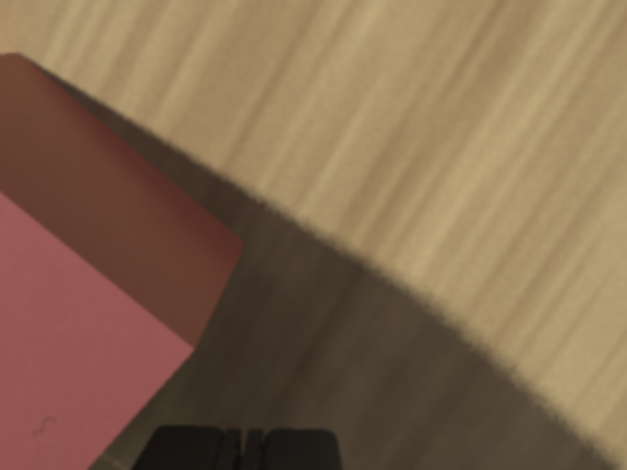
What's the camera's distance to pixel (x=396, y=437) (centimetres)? 10.9
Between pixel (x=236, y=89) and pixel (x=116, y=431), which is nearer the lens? pixel (x=116, y=431)
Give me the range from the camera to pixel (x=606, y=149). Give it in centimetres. 9.9
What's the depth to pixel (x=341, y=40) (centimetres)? 9.7
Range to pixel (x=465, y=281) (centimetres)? 10.4
